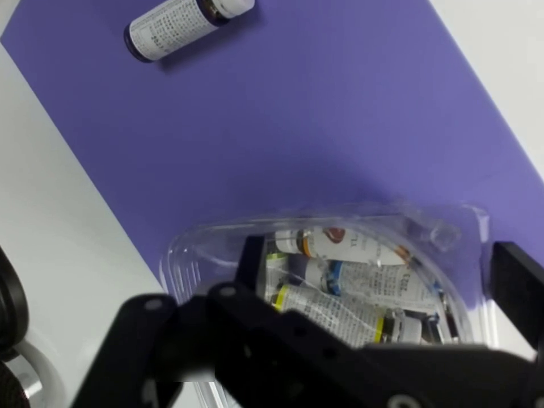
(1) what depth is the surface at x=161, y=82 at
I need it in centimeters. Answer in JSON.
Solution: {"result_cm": 27.7}
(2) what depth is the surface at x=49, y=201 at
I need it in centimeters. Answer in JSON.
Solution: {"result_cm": 37.1}
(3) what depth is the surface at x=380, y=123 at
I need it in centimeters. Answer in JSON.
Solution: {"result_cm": 21.6}
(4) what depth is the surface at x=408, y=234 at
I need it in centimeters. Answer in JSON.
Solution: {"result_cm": 20.5}
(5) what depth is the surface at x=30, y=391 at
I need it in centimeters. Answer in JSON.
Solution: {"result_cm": 41.9}
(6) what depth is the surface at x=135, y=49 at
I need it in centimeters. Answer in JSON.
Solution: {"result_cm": 24.7}
